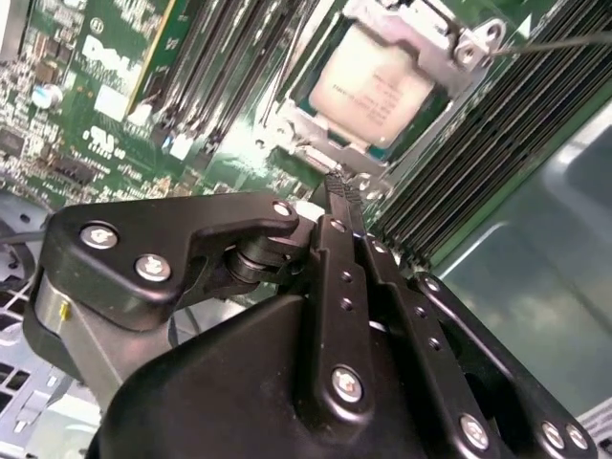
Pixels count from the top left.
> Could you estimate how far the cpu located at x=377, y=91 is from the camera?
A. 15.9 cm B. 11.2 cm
A.
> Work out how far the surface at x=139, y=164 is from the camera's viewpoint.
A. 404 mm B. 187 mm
B.
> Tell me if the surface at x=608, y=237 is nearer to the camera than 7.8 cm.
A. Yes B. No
B.
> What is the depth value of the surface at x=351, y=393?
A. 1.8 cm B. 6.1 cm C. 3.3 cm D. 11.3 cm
B.
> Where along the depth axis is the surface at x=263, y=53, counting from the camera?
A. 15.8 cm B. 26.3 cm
A.
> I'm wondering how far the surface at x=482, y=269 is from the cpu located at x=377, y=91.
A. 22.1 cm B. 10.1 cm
B.
